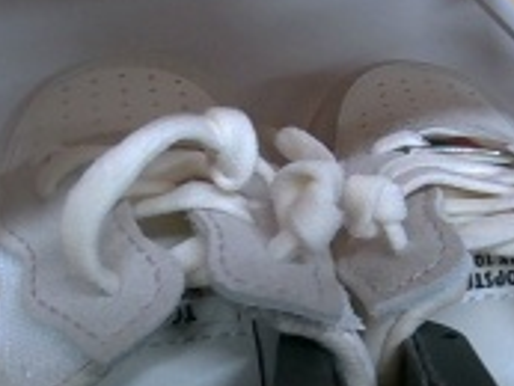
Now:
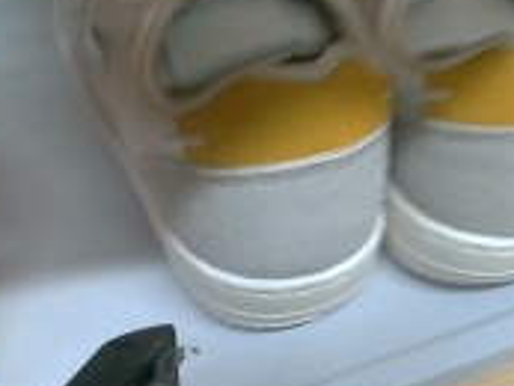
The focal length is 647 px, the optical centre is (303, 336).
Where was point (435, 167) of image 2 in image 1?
hidden
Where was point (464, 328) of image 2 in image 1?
hidden
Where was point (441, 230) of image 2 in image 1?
hidden
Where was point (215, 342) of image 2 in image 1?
out of view
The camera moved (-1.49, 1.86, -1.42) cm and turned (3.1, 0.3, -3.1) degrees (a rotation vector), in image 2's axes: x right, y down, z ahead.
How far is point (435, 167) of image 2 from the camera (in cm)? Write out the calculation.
In image 1: hidden, so can't triangulate
Depth ~ 15.4 cm
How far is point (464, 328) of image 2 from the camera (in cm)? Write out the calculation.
In image 1: hidden, so can't triangulate
Depth ~ 18.2 cm
